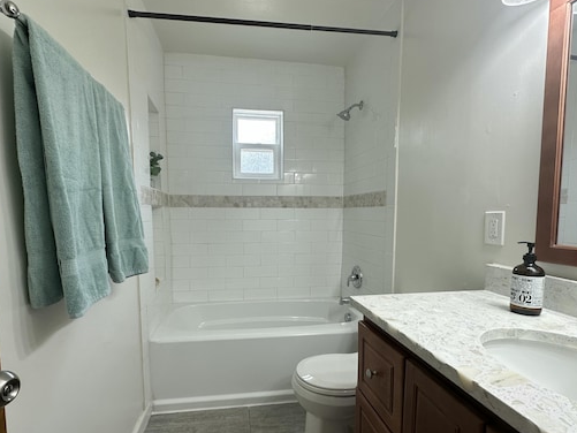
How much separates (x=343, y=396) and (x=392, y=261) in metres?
0.90

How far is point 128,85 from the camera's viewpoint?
1.68 m

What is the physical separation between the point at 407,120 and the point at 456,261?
89 centimetres

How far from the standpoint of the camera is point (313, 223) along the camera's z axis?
9.51ft

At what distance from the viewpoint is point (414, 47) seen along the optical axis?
71.5 inches

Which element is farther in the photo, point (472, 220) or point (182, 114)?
point (182, 114)

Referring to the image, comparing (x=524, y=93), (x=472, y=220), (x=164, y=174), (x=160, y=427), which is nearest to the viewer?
(x=524, y=93)

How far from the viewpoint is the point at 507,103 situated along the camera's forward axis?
1.20 meters

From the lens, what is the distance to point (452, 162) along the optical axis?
4.86ft

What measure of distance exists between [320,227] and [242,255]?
0.78 metres

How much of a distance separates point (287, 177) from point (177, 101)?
3.70 ft

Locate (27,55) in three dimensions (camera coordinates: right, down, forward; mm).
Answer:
(-644, -389, 769)

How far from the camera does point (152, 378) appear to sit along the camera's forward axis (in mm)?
1853

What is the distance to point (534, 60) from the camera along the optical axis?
3.61 ft

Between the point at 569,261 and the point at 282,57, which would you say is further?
the point at 282,57

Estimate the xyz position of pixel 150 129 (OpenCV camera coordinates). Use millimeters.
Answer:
(-1053, -644, 2354)

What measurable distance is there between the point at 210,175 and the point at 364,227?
1.40 meters

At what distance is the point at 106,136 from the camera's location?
3.57ft

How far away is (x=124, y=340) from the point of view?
1.47 metres

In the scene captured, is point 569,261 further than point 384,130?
No

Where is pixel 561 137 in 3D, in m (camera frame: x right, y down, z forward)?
(0.85, -0.24, 1.01)

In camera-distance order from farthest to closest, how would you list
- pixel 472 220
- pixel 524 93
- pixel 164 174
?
pixel 164 174 → pixel 472 220 → pixel 524 93

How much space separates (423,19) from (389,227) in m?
1.14
